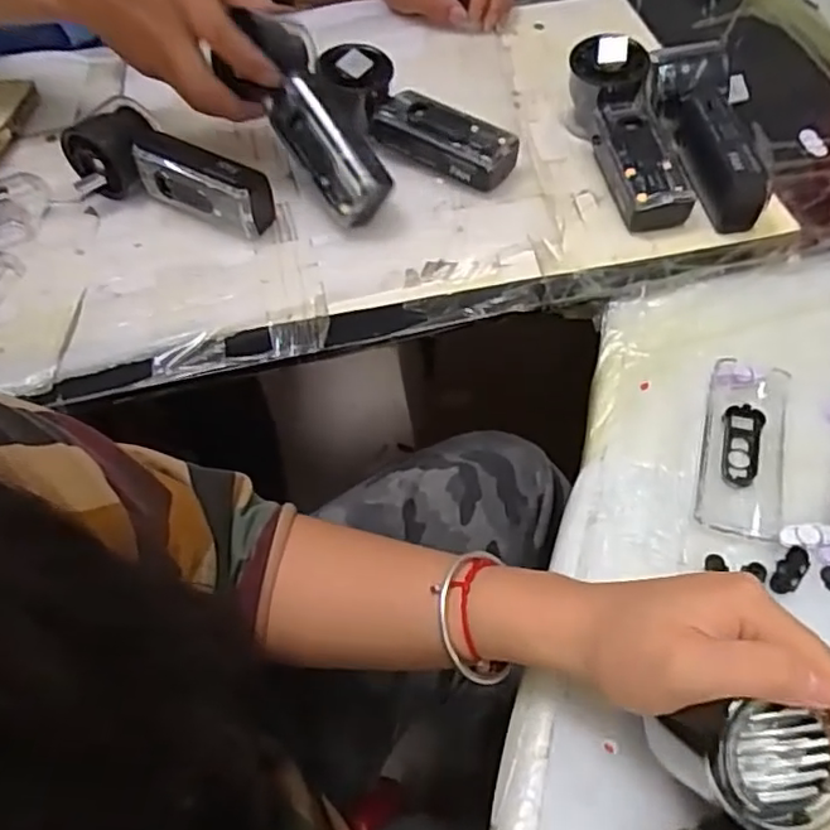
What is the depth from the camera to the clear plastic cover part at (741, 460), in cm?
40.7
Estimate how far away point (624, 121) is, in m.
0.498
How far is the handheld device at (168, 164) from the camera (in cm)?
52.5
